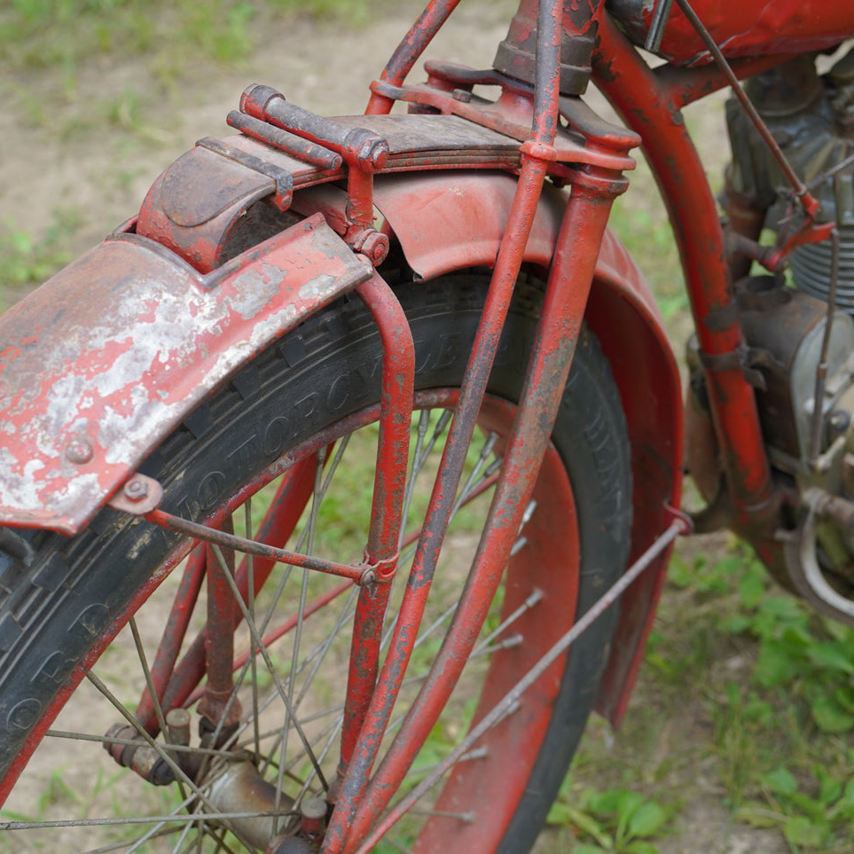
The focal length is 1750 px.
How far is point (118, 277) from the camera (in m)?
1.045
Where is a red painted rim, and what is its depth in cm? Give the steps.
Position in the image: (505, 667)
Opposite edges: (8, 770), (572, 615)
Size in pixels = √((572 − 8)² + (770 − 615)²) = 585 px
Real size ≈ 48.2 cm
Distance = focal length × real size ÷ size in pixels = 1750 × 48.2 ÷ 585 = 144.2 cm
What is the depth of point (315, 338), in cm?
111.3
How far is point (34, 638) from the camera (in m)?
1.042
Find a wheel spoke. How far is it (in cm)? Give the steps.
Position in the image: (278, 681)
Opposite edges: (226, 574), (326, 788)
Size in pixels = √((326 − 226)² + (788 − 574)²) = 236 px
Real size ≈ 16.9 cm
Distance = focal length × real size ÷ size in pixels = 1750 × 16.9 ÷ 236 = 125.3 cm
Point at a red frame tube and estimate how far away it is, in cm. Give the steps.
Position in the image: (698, 250)
Opposite edges: (601, 11), (763, 539)
Size in pixels = √((763 − 601)² + (539 − 11)²) = 552 px
Real size ≈ 42.1 cm
Distance = focal length × real size ÷ size in pixels = 1750 × 42.1 ÷ 552 = 133.5 cm
